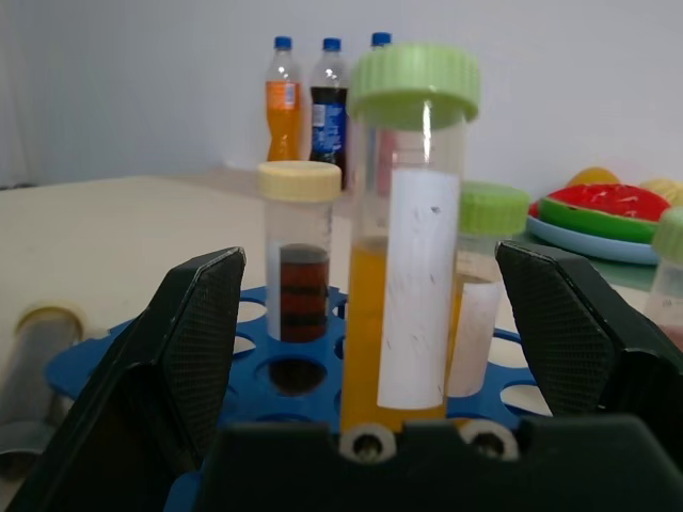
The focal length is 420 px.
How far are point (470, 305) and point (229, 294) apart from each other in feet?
0.294

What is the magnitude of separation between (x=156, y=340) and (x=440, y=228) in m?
0.063

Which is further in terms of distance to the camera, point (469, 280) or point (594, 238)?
point (594, 238)

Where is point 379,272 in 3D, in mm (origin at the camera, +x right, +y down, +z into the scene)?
(10, 5, 101)

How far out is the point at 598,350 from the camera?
6.3 centimetres

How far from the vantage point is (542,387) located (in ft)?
0.264

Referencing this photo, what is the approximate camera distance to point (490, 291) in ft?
0.479

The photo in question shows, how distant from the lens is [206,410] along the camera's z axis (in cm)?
7.1

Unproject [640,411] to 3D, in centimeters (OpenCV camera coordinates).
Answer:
(4.3, 2.3, 6.0)

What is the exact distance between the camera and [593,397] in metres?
0.064

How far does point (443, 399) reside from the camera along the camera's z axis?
10.5 centimetres

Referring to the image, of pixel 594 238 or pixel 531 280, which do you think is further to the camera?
pixel 594 238

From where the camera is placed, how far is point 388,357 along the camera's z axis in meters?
0.101

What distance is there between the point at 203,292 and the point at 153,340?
16 millimetres

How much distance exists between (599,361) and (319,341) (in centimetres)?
13.5

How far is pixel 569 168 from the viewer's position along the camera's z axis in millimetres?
573

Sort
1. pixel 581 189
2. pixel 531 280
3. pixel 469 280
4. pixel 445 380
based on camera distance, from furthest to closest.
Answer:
pixel 581 189
pixel 469 280
pixel 445 380
pixel 531 280

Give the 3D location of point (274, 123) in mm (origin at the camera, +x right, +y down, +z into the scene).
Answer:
(-112, -229, 743)

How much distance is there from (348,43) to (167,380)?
2.390 feet

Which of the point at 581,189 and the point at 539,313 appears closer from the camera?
the point at 539,313

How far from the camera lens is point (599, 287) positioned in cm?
7.0

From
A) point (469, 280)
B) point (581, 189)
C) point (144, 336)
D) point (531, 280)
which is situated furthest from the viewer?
point (581, 189)

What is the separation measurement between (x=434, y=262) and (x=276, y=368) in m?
0.097
